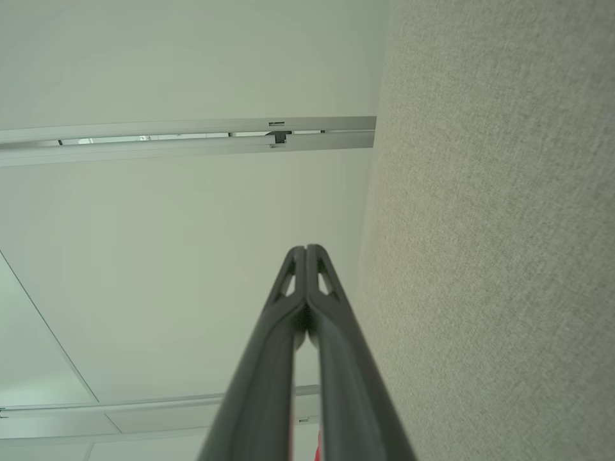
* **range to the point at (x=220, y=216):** 72.9 cm
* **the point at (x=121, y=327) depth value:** 87.3 cm
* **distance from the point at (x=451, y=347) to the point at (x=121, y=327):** 92.3 cm
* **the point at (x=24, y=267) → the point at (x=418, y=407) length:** 93.1 cm
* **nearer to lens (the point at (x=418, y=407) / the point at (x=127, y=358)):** the point at (x=418, y=407)
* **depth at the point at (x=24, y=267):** 74.2 cm
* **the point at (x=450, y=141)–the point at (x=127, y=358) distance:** 106.7 cm
